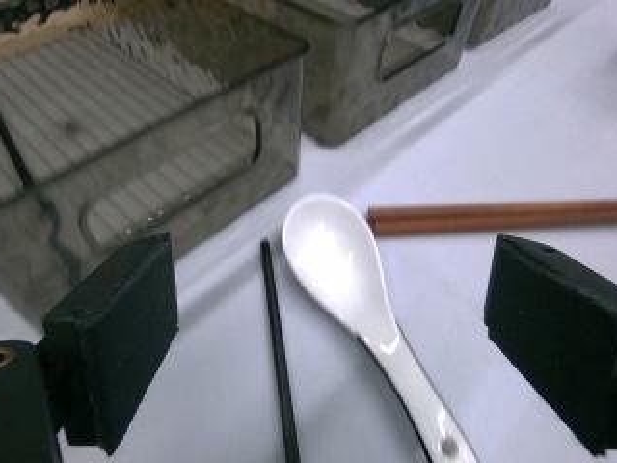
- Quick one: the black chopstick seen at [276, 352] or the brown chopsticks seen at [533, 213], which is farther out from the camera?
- the brown chopsticks
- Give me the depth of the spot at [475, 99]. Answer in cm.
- 29.8 cm
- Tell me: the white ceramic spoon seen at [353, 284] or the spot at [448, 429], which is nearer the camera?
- the spot at [448, 429]
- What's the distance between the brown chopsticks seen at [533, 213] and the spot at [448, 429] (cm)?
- 12.6 cm
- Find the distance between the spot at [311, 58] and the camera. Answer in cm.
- 22.0 cm
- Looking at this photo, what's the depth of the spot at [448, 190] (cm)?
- 24.1 cm
